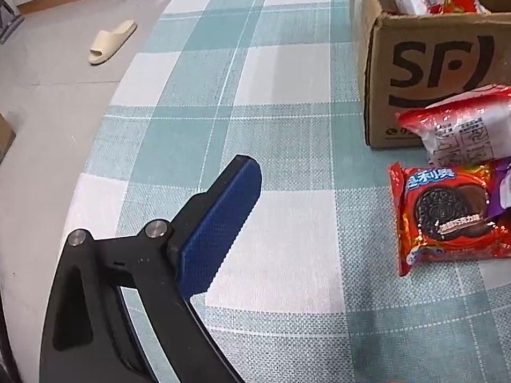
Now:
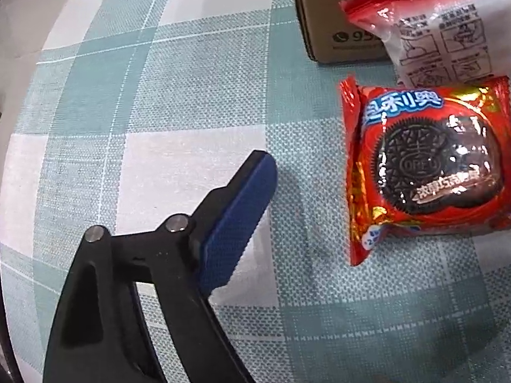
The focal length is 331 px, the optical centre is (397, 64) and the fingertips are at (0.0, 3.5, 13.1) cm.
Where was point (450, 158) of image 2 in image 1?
[460, 208]
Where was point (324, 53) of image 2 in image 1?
[378, 142]
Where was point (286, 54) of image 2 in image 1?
[346, 139]
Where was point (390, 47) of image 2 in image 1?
[427, 143]
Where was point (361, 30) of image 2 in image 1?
[407, 130]
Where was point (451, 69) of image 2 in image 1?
[466, 155]
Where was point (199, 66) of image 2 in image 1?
[276, 143]
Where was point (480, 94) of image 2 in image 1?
[480, 169]
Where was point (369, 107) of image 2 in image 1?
[409, 180]
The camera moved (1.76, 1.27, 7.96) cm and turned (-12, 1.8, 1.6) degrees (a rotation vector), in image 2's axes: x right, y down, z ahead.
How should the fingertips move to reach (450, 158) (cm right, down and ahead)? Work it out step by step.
Same point in image 1: (460, 208)
Lens distortion: too large to triangulate
Depth by eye ≈ 12.4 cm
Right of the camera ≈ 2.1 cm
Down from the camera ≈ 3.7 cm
From the fingertips = (right, down, depth) - fingertips = (2.1, 3.7, 12.4) - (0.0, 3.5, 13.1) = (2.1, 0.2, -0.7) cm
Would the fingertips close on that exact spot? maybe
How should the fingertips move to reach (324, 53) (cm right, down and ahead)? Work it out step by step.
Same point in image 1: (378, 142)
Lens distortion: small
With the camera's turn undone = (378, 142) rotated by (12, -1.8, -1.6) degrees = (369, 72)
Parallax in x = 369 - 324 = 45 px
Pixels from centre = 369 - 397 = -28 px
Depth = (focal length × move right - pixels from centre × move ahead) / parallax = (331 × 1.76 - (-28) × 7.96) / 45 = (582.56 - (-222.88)) / 45 = 805.44 / 45 = 17.9 cm
Right of the camera = (x - centre x) × depth / focal length = (324 - 397) × 17.9 / 331 = -3.9 cm
Down from the camera = (y - centre y) × depth / focal length = (53 - 64) × 17.9 / 331 = -0.6 cm
From the fingertips = (right, down, depth) - fingertips = (-3.9, -0.6, 17.9) - (0.0, 3.5, 13.1) = (-3.9, -4.1, 4.8) cm
Would the fingertips close on that exact spot? no
